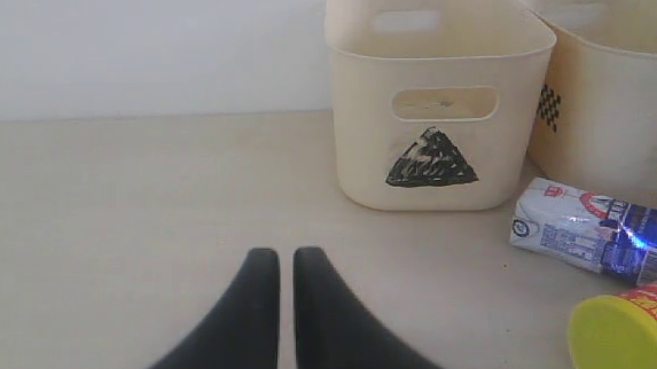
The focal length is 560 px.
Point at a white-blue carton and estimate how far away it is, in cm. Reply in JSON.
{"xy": [583, 228], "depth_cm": 39.1}
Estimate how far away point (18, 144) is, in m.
0.623
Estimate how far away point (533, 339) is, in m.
0.354
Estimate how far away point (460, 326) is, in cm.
36.6
